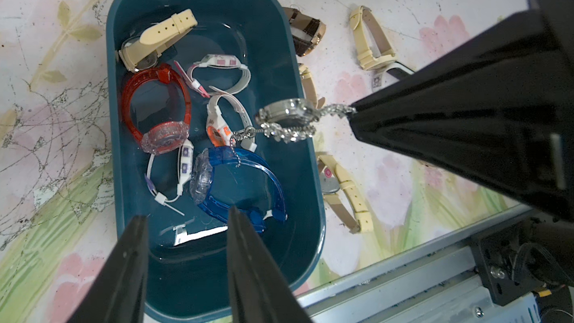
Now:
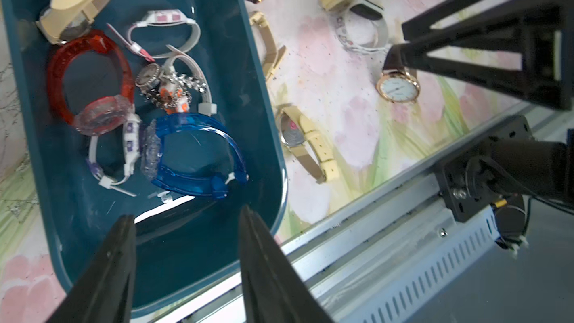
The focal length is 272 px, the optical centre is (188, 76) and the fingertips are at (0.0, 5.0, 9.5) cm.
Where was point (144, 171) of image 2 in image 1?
[193, 194]
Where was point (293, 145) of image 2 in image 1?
[327, 192]
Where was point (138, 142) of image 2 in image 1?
[191, 166]
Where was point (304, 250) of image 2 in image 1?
[331, 302]
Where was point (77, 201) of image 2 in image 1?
[131, 212]
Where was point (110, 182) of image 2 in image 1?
[164, 199]
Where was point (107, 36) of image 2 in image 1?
[174, 71]
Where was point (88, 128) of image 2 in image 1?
[153, 147]
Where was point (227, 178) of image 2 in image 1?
[265, 214]
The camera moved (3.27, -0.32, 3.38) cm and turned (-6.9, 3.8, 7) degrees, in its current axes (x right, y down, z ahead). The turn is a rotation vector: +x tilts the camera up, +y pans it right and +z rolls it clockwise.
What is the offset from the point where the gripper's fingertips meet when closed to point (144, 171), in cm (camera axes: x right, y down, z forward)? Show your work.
Same point in image 1: (193, 194)
Lens distortion: small
Without the rotation = (193, 194) rotated by (6.9, -3.8, -7) degrees = (187, 157)
Disparity in x = 187 − 144 = 43 px
Pixels from centre = 187 − 188 = -1 px
Depth = (focal length × move right − pixels from centre × move ahead) ÷ disparity = (272 × 3.27 − (-1) × 3.38) ÷ 43 = (889.44 − (-3.38)) ÷ 43 = 892.82 ÷ 43 = 20.8 cm
Right of the camera ≈ -3.3 cm
Down from the camera ≈ 6.8 cm
Offset = (right, down, depth) − fingertips = (-3.3, 6.8, 20.8) − (0.0, 5.0, 9.5) = (-3.3, 1.8, 11.3) cm
Between the fingers? no
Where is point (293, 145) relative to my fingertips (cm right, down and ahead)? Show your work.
Same point in image 1: (327, 192)
Lens distortion: small
Without the rotation = (327, 192) rotated by (6.9, -3.8, -7) degrees = (310, 137)
Disparity in x = 310 − 293 = 17 px
Pixels from centre = 310 − 188 = 122 px
Depth = (focal length × move right − pixels from centre × move ahead) ÷ disparity = (272 × 3.27 − 122 × 3.38) ÷ 17 = (889.44 − 412.36) ÷ 17 = 477.08 ÷ 17 = 28.1 cm
Right of the camera ≈ 10.9 cm
Down from the camera ≈ 6.7 cm
Offset = (right, down, depth) − fingertips = (10.9, 6.7, 28.1) − (0.0, 5.0, 9.5) = (10.9, 1.7, 18.6) cm
Between the fingers? no
